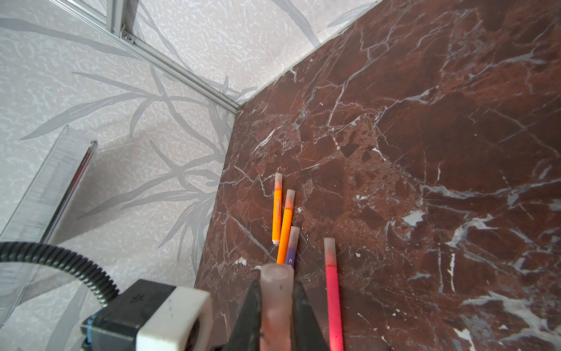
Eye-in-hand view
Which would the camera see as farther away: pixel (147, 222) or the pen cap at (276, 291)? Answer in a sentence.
Comparing pixel (147, 222) with the pen cap at (276, 291), the object at greater depth is pixel (147, 222).
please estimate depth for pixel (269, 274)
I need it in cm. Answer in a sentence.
Looking through the camera, pixel (269, 274) is about 8.7 cm away.
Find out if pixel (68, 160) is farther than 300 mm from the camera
Yes.
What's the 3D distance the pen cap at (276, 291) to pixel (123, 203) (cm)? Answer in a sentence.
In the real scene, the pen cap at (276, 291) and pixel (123, 203) are separated by 61.7 cm, point to point.
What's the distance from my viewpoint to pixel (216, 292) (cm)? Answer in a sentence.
In this image, the depth of pixel (216, 292) is roughly 47.3 cm.
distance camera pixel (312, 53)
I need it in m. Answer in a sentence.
Pixel (312, 53) has a depth from the camera of 0.473 m.
